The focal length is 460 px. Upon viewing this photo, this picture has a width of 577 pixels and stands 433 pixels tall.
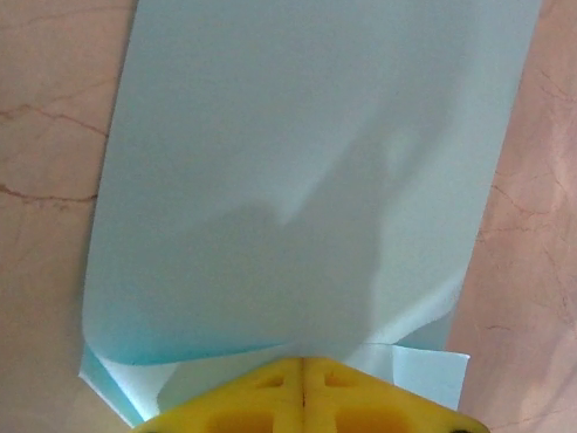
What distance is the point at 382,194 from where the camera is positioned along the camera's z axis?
10.1cm

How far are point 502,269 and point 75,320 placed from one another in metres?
0.13

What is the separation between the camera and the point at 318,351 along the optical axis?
0.10 metres

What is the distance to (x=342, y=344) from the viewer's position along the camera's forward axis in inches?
4.04

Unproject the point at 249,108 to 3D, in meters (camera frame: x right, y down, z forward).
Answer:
(-0.006, -0.018, 0.077)

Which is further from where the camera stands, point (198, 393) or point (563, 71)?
point (563, 71)

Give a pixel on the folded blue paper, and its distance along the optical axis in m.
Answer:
[306, 138], 0.085 m

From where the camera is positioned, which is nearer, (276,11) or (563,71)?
(276,11)

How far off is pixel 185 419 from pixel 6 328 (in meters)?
0.03

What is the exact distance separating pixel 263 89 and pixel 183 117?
16 mm

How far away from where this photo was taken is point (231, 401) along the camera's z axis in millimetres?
73

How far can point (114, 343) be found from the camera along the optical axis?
70 mm

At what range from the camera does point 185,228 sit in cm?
7.3

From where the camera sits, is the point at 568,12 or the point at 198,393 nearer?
the point at 198,393

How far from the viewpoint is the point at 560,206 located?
0.569 feet

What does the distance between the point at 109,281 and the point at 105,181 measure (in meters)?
0.01

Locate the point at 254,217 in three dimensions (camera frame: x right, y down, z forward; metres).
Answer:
(-0.006, 0.000, 0.081)

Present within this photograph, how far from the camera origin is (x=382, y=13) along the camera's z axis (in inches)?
3.56
